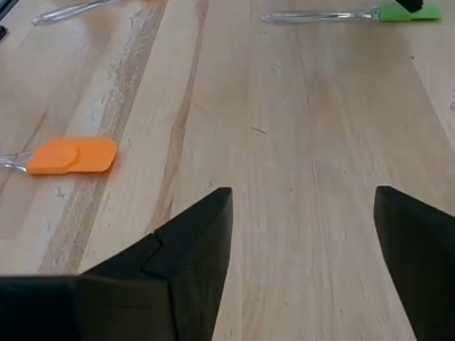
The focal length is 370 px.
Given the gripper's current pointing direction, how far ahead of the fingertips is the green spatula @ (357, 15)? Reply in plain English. 295 millimeters from the fingertips.
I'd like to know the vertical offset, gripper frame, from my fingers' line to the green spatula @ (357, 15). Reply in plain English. Estimate: 43 millimeters up.
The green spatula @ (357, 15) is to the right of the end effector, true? yes
